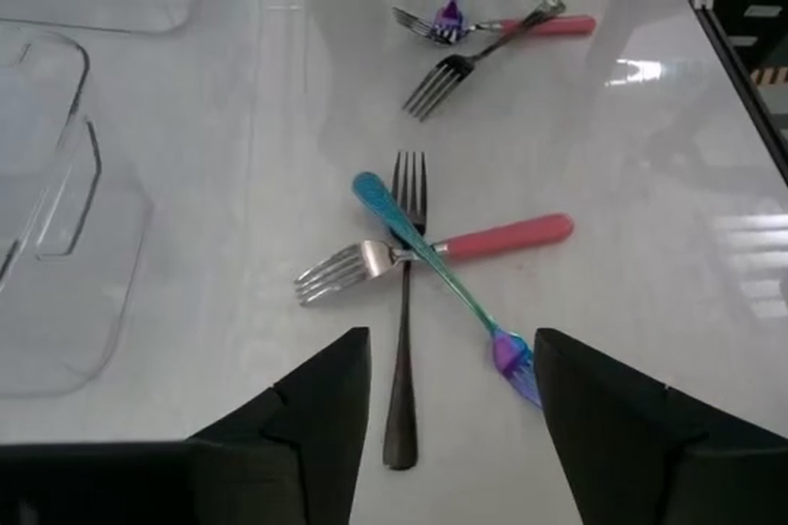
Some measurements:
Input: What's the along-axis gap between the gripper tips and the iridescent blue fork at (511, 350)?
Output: 15.8 cm
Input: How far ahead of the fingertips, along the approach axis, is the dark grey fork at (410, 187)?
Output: 24.9 cm
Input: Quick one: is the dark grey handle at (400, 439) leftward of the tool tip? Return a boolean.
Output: true
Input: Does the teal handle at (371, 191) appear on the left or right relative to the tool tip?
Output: left
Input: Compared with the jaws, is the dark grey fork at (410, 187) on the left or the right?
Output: left
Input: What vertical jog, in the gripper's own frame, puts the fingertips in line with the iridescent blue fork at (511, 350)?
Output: down 9.1 cm
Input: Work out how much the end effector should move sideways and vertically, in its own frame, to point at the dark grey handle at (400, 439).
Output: left 1.6 cm and down 12.6 cm
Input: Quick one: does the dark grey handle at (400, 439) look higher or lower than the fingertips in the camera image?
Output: lower
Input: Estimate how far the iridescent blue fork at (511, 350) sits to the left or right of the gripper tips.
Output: right 5.1 cm
